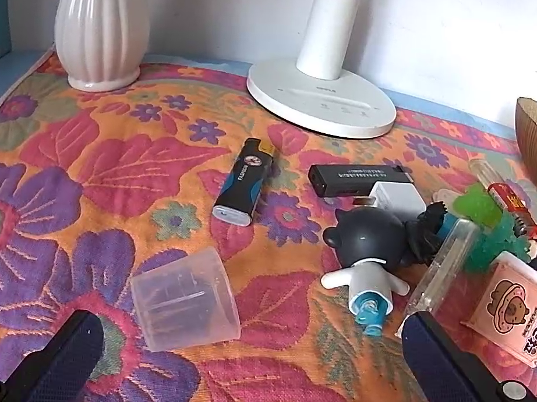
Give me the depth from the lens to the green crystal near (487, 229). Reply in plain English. The camera sees the green crystal near (487, 229) at a depth of 20.1cm.
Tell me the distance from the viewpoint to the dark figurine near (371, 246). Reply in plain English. From where the picture was taken, the dark figurine near (371, 246) is about 17.2cm away.
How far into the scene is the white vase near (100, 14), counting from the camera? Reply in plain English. The range from the camera to the white vase near (100, 14) is 24.8cm.
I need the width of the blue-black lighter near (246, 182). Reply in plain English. The physical width of the blue-black lighter near (246, 182) comes out to 2.2cm.
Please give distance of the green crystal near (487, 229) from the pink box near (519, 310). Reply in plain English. The 3D distance between the green crystal near (487, 229) and the pink box near (519, 310) comes to 6.7cm.
